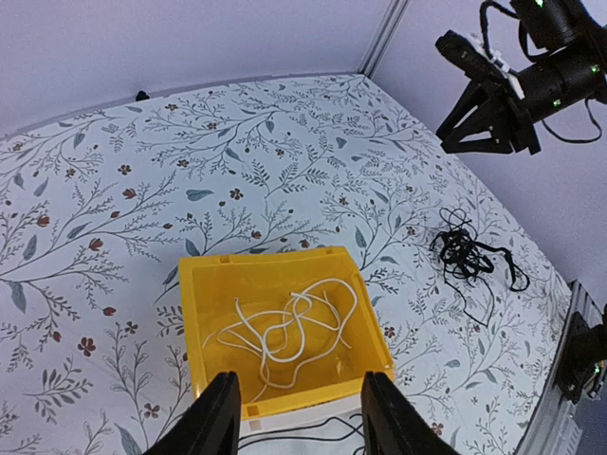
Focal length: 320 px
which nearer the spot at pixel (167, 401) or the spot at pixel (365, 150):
spot at pixel (167, 401)
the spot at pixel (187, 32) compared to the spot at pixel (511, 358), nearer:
spot at pixel (511, 358)
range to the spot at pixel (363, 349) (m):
0.278
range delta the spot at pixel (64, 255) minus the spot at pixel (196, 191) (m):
-0.101
